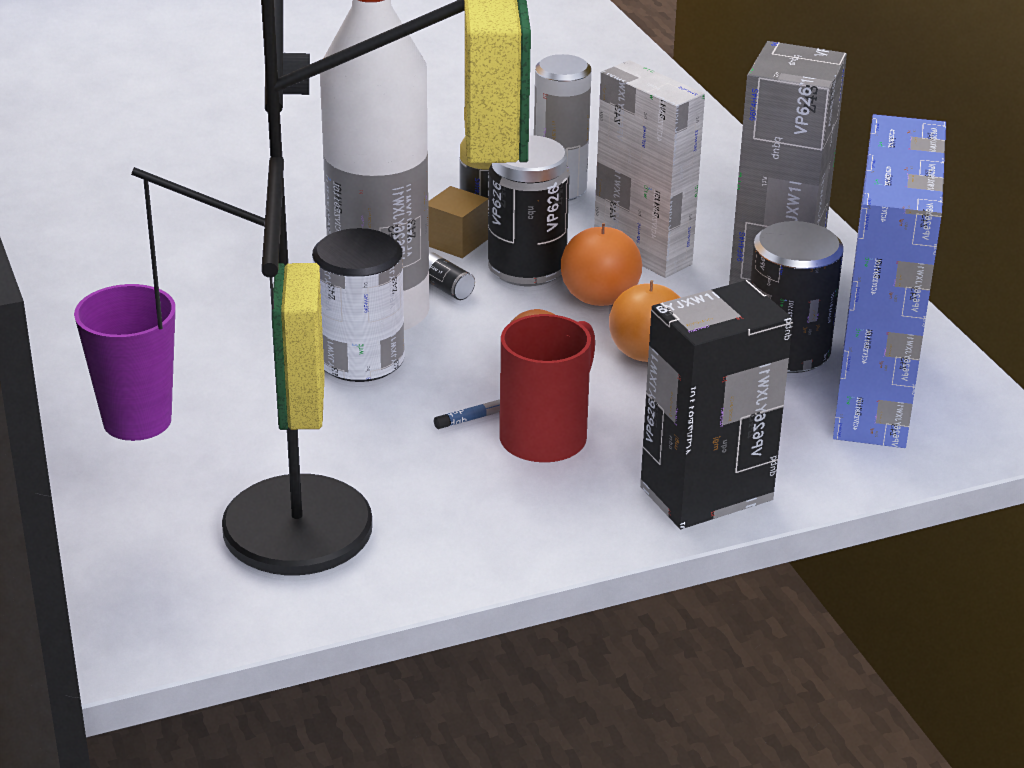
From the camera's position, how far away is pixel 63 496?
1.55 metres

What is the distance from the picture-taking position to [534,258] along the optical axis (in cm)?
179.4

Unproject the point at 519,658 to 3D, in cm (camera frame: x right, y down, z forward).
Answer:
(1.0, 35.5, 261.0)

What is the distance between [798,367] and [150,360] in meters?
0.57

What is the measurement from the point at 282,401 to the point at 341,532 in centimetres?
25.2

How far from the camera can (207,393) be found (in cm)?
166.9

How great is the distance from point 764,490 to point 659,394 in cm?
12.1

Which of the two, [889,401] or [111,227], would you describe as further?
[111,227]

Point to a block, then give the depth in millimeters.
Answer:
[457, 221], 1837 millimeters

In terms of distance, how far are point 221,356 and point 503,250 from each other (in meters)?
0.27

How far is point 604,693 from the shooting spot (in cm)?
255.8

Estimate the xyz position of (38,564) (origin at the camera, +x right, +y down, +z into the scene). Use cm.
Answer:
(-29.8, 11.4, 127.0)

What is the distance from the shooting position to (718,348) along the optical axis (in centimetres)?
144.5

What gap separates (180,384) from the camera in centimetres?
167.9

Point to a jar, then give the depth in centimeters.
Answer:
(529, 215), 176.9 centimeters

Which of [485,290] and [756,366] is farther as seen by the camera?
[485,290]

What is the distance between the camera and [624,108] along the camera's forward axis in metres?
1.78

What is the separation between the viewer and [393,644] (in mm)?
1434

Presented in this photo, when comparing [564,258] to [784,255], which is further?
[564,258]
